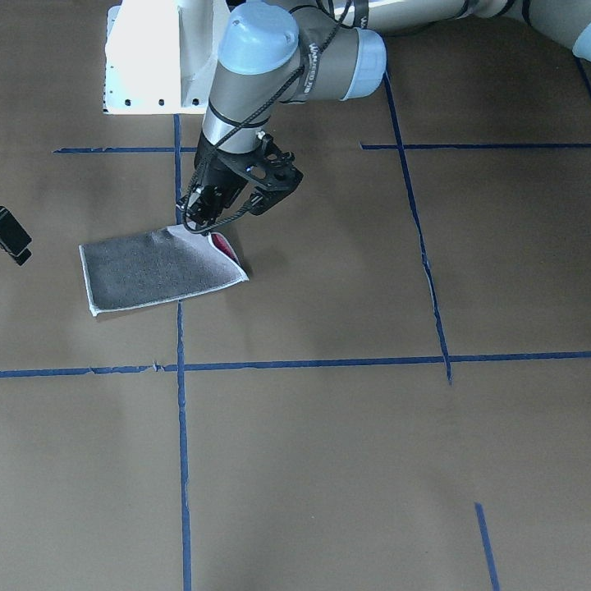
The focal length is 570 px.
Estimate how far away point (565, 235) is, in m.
0.961
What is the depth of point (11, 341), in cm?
84.2
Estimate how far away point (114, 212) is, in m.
0.937
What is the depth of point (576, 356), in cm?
87.3
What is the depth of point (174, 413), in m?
0.808
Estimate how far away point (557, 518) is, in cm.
77.2
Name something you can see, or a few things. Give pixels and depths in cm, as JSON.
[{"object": "pink towel", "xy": [170, 263], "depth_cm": 88.9}]
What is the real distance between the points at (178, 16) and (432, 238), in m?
0.550
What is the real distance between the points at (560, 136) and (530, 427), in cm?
56.8
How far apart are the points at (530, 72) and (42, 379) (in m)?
1.074
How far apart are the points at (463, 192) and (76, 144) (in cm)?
67.8
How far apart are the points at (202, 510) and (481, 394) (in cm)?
44.2
